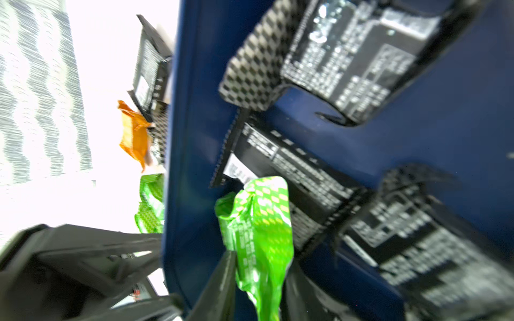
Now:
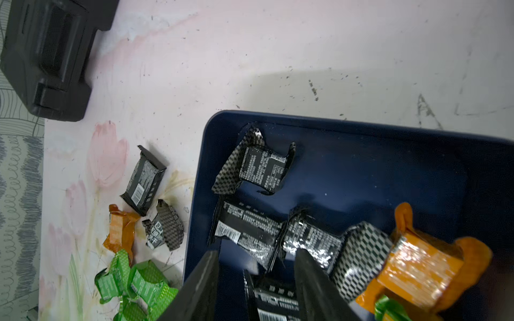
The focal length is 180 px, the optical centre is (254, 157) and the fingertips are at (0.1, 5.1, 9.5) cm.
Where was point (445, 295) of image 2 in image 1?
out of view
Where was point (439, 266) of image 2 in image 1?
out of view
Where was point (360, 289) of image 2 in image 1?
out of view
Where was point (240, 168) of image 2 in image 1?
[285, 54]
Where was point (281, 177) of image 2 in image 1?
[395, 83]
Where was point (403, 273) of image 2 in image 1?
out of view
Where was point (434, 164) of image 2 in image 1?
out of view
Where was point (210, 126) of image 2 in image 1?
out of view
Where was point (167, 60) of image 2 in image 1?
out of view
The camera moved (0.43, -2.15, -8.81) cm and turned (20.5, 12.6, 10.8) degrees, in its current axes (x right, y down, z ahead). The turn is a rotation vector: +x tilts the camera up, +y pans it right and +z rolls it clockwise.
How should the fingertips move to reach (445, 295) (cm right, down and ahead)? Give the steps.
Same point in image 1: out of view, so can't triangulate
Estimated depth ≈ 11.2 cm
Right of the camera ≈ 11.9 cm
Down from the camera ≈ 8.0 cm
Offset = (right, down, depth) - fingertips = (11.9, 8.0, 11.2) - (0.1, 5.1, 9.5) = (11.8, 2.9, 1.7) cm
Between the fingers? no
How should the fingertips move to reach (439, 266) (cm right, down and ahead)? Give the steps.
Same point in image 1: out of view, so can't triangulate
Estimated depth ≈ 11.2 cm
Right of the camera ≈ 11.5 cm
Down from the camera ≈ 6.3 cm
Offset = (right, down, depth) - fingertips = (11.5, 6.3, 11.2) - (0.1, 5.1, 9.5) = (11.4, 1.2, 1.7) cm
Between the fingers? no
